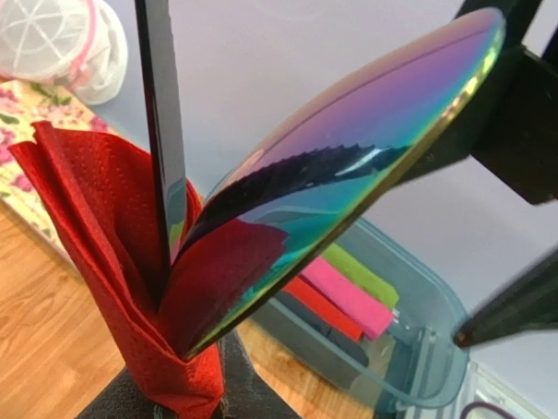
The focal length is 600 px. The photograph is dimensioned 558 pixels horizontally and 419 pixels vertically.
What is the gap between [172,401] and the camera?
3.43 inches

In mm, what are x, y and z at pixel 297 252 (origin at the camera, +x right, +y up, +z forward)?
(2, -6, 82)

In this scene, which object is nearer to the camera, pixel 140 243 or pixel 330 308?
pixel 140 243

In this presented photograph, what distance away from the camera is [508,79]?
24.9cm

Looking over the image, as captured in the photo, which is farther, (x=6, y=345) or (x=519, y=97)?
(x=6, y=345)

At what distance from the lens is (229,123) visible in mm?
826

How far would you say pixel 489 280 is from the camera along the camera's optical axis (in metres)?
0.840

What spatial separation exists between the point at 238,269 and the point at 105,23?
77.3 centimetres

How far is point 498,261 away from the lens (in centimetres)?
82.8

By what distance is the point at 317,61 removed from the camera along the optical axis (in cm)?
76.1

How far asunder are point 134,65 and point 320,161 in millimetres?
798

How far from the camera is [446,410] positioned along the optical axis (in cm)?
77.8

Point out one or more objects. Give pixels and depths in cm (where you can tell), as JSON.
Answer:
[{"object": "dark knife", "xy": [159, 74]}, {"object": "napkin", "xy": [119, 239], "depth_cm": 9.5}, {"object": "teal bin", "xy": [417, 365], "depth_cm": 81.5}, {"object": "iridescent spoon", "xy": [349, 156], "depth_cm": 8.6}]

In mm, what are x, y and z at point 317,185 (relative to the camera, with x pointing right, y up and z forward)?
(5, 3, 86)

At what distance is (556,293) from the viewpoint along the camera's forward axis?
0.188m

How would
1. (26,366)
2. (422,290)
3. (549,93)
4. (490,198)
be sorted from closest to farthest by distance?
1. (549,93)
2. (26,366)
3. (490,198)
4. (422,290)

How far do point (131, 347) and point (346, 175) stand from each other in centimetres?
4.1

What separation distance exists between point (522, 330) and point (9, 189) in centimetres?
58.7
